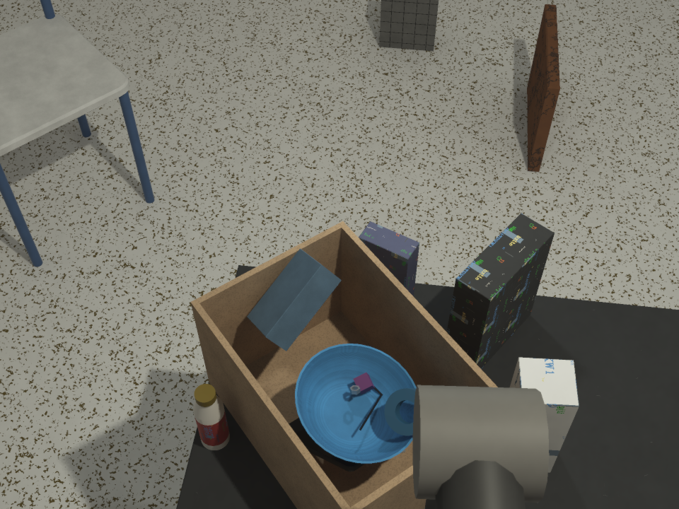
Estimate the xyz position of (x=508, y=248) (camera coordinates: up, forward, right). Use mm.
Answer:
(9, 1281, 249)

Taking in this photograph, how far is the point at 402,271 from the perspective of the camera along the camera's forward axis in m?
1.34

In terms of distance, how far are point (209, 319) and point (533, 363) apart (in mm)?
444

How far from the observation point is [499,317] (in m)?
1.31

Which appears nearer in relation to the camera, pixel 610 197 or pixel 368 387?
pixel 368 387

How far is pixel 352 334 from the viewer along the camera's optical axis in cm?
144.0

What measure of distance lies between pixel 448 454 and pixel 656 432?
30.19 inches

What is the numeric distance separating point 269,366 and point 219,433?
0.529 ft

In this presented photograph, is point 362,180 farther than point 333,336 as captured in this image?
Yes

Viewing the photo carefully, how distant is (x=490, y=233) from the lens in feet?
8.46

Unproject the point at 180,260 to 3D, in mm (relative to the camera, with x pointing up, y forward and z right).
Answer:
(-17, 2515, -461)

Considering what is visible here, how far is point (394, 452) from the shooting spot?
116.7 cm

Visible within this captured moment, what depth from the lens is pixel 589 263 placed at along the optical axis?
2.51 metres

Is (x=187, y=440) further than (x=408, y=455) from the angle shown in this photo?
Yes

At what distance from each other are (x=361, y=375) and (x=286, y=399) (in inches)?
7.23

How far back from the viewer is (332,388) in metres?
1.25

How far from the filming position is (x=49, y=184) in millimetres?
2703
